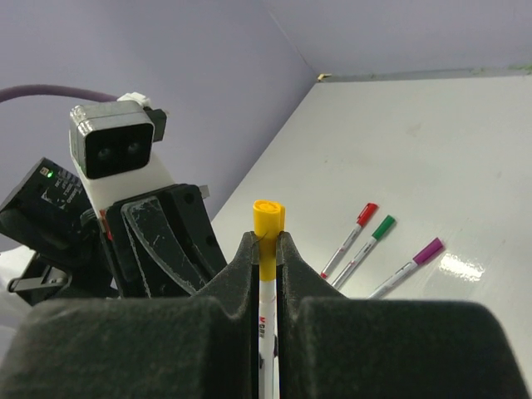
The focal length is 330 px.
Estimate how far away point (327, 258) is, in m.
0.521
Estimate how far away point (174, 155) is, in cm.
76.7
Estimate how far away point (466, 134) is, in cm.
48.0
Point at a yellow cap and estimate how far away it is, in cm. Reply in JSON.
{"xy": [268, 212], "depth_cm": 13.4}
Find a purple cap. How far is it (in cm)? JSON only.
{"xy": [435, 247], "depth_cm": 40.9}
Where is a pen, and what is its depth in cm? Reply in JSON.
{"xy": [368, 211], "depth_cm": 50.7}
